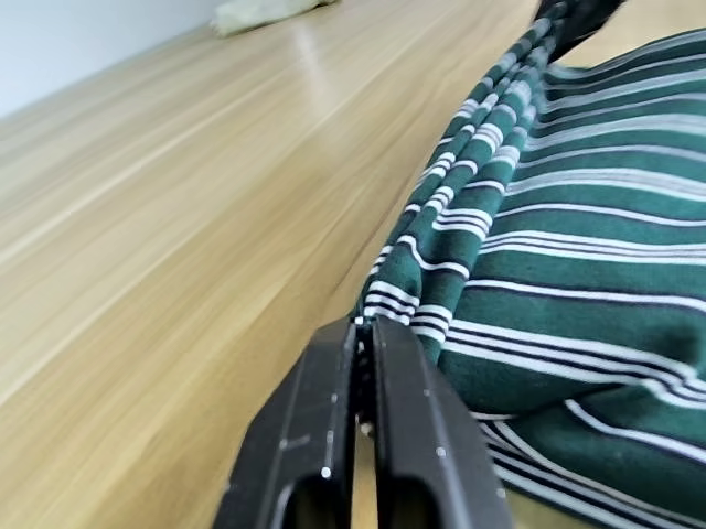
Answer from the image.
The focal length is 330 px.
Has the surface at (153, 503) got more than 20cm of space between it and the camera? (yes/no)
No

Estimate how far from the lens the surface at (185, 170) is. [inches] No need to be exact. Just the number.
10

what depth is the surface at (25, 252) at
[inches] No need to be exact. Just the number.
9

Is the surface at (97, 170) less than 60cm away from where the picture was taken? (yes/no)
Yes

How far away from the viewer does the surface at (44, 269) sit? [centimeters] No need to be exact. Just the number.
21

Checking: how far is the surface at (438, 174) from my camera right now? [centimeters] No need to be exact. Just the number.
12

